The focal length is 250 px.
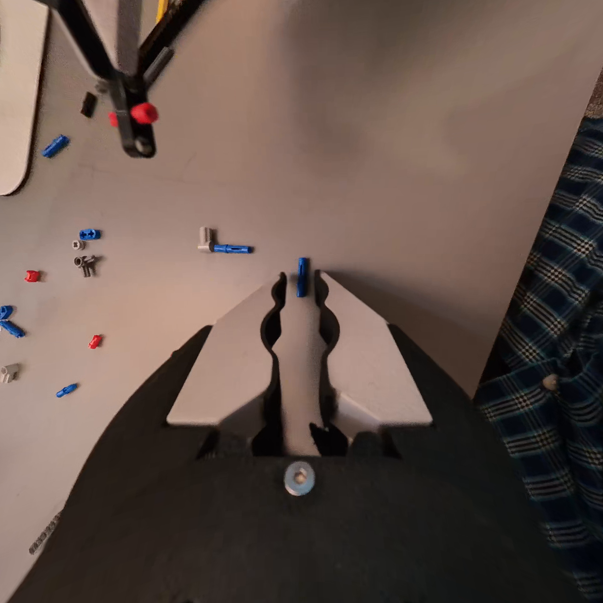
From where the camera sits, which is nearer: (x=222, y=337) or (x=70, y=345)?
(x=222, y=337)

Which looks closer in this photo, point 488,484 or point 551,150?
point 488,484

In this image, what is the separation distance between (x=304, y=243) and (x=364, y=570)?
0.140 m

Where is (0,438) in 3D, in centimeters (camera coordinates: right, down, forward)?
(-27.4, 12.4, 23.1)

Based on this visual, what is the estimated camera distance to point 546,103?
4.84 inches

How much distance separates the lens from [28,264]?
21.2cm

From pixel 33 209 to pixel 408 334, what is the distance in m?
0.302

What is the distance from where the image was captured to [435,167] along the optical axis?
13.6cm

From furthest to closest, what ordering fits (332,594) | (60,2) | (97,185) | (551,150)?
(97,185) → (551,150) → (60,2) → (332,594)

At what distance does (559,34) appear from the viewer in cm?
12.0

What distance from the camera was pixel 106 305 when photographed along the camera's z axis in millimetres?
195

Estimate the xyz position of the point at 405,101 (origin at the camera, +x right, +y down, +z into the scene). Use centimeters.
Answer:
(5.7, -10.9, 13.8)

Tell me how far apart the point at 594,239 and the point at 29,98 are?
40.4 centimetres

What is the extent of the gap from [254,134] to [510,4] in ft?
0.467

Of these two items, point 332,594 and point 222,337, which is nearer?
point 332,594

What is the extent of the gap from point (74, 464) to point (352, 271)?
27.4 centimetres

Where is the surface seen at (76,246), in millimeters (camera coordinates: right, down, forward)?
(-173, -43, 195)

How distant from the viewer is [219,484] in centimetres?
4.8

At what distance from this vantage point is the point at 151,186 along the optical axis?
0.588 feet

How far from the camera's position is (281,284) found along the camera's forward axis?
0.123 m

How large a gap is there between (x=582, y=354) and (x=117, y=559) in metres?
0.206

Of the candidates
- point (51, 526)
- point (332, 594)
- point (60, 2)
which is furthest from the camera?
point (51, 526)

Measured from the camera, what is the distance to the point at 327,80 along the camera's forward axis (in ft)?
0.481
